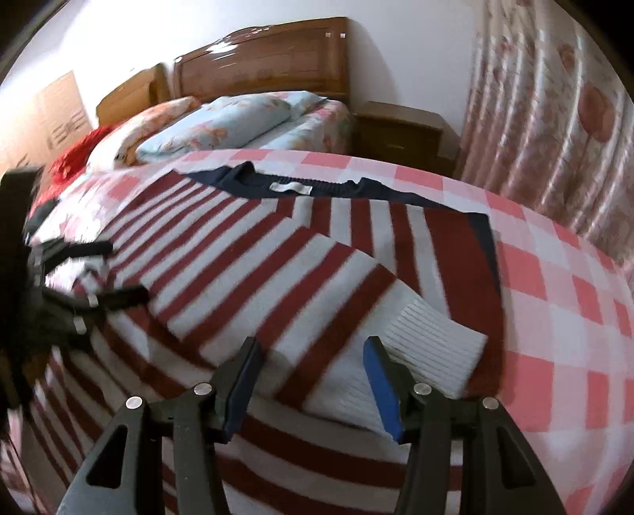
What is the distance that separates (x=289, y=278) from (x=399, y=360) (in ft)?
0.27

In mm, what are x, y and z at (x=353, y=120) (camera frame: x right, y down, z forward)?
(239, -906, 1193)

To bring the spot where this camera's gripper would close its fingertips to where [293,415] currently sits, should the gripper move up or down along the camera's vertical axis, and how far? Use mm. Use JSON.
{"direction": "down", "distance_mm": 32}

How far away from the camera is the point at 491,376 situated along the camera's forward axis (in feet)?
0.33

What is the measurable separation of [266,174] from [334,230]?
130 mm

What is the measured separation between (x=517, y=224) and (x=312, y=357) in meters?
0.26

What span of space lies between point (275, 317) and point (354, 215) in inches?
4.00

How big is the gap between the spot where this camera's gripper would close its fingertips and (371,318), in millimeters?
34

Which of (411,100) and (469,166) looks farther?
(411,100)

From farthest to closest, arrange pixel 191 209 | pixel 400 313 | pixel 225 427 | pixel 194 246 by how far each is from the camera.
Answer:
pixel 191 209, pixel 194 246, pixel 400 313, pixel 225 427

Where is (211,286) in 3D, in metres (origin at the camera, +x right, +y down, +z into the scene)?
(-0.067, 0.006, 0.152)

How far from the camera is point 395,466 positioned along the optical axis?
0.09 m

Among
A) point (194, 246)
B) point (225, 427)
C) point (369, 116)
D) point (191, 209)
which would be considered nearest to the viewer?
point (225, 427)

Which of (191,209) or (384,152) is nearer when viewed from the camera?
(191,209)

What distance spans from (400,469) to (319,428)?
0.05 metres

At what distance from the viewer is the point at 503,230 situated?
187 millimetres

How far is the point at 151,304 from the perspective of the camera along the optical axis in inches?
5.88

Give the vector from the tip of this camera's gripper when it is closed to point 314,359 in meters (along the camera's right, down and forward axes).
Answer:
(0.000, 0.005, -0.011)

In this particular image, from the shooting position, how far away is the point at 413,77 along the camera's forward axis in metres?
0.98

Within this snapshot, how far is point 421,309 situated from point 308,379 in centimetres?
7.6

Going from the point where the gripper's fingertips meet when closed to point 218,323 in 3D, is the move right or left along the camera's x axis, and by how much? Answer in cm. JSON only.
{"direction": "left", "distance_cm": 5.7}

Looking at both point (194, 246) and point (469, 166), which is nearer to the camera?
point (194, 246)

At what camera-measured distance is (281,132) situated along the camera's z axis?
2.878 feet

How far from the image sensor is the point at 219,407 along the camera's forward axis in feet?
0.22

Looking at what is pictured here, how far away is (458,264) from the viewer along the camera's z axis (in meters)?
0.15

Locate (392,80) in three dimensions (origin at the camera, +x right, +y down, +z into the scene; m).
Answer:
(0.478, -1.176, 1.055)

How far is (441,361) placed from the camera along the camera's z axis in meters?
0.11
